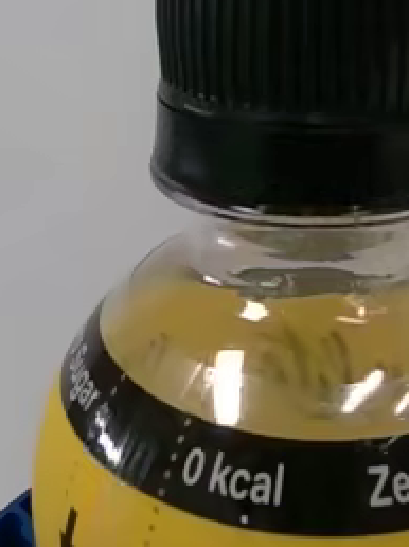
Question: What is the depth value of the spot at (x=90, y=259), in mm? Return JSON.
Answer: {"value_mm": 461}

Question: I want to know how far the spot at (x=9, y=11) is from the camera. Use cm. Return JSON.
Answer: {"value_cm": 43}

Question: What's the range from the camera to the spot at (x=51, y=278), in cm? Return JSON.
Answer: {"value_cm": 47}

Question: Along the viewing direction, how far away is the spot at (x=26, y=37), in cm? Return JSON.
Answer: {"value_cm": 43}

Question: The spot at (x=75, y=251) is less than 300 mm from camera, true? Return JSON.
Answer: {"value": false}

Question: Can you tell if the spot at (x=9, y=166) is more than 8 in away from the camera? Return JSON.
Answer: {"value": true}

